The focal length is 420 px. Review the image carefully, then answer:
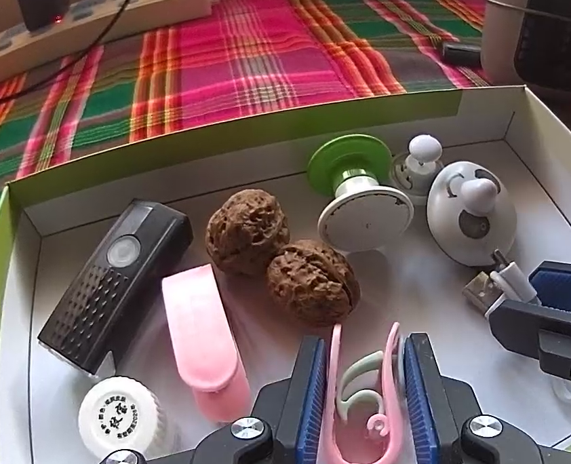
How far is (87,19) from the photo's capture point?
28.6 cm

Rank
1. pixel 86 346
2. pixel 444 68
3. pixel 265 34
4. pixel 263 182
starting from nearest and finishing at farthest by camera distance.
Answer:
pixel 86 346 < pixel 263 182 < pixel 444 68 < pixel 265 34

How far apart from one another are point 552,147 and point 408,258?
0.286 ft

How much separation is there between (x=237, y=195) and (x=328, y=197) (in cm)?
3.8

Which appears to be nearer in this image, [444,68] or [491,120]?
[491,120]

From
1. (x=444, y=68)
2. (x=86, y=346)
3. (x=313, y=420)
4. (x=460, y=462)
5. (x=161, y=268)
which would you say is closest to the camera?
(x=460, y=462)

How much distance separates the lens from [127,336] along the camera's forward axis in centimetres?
12.3

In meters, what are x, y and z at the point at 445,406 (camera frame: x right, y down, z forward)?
(0.033, 0.038, 0.079)

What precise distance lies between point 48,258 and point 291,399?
0.427ft

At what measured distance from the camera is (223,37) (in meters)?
0.28

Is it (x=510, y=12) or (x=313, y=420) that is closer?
(x=313, y=420)

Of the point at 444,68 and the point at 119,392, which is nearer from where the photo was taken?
the point at 119,392

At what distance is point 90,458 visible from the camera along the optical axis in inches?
4.37

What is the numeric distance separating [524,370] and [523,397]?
0.033ft

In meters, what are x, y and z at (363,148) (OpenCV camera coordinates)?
(0.028, -0.031, 0.149)

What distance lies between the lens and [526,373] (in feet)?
0.39

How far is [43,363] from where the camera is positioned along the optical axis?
132mm

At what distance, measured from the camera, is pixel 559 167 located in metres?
0.15

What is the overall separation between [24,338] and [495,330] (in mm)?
170

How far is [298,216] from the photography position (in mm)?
167

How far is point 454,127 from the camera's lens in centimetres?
17.9

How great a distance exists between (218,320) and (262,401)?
0.03 meters

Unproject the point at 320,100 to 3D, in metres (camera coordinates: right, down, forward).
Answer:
(0.017, -0.071, 0.219)
